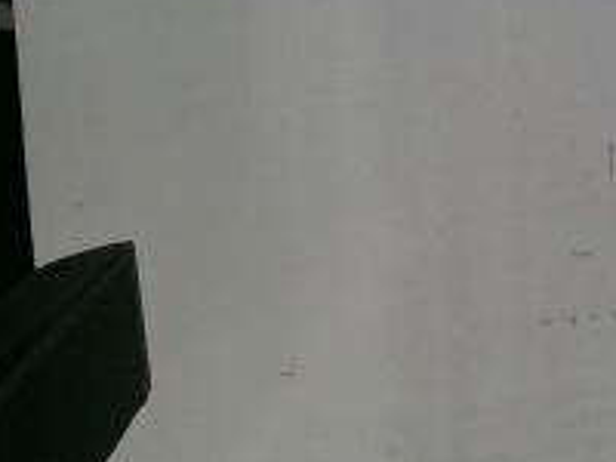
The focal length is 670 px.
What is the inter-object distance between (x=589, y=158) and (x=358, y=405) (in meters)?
0.139

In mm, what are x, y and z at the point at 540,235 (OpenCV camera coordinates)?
(96, 2, 266)

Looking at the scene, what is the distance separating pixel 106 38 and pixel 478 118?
154 millimetres

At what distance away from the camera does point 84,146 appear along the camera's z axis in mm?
283

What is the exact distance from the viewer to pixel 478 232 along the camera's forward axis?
0.881 feet

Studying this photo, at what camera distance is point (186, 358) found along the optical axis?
0.283m

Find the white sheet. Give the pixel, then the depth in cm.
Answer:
(432,170), 27.0 cm

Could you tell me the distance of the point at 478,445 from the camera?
27.2 centimetres

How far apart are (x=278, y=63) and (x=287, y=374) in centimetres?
12.7

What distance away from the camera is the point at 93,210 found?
0.932 ft

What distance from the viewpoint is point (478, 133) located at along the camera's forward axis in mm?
267

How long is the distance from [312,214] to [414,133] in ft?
0.173

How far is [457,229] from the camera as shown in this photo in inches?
10.61

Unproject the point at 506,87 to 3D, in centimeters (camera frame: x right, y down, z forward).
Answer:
(8.1, -5.8, 26.5)

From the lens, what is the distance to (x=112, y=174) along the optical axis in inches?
11.14
